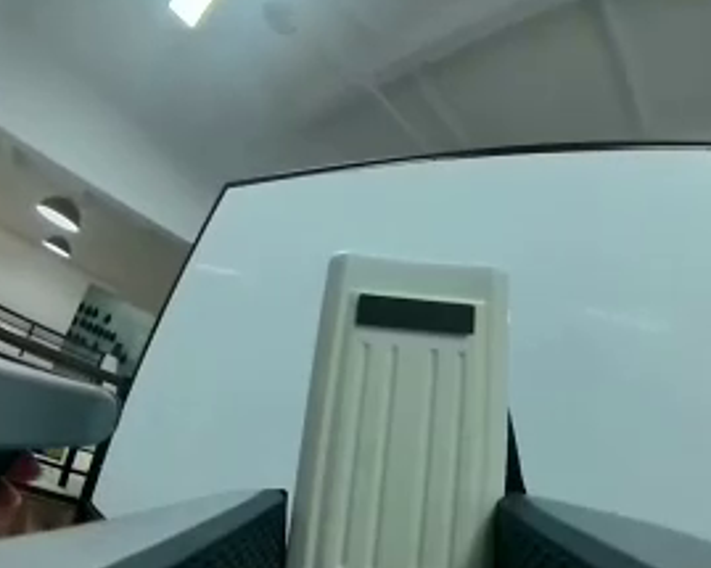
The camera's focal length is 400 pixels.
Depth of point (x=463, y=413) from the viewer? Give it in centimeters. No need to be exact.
10

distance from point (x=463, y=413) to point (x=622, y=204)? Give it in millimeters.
660

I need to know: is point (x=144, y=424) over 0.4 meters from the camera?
Yes

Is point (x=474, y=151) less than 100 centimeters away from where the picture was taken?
Yes

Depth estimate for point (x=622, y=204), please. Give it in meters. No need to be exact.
0.58

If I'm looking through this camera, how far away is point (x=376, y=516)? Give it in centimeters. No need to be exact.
9

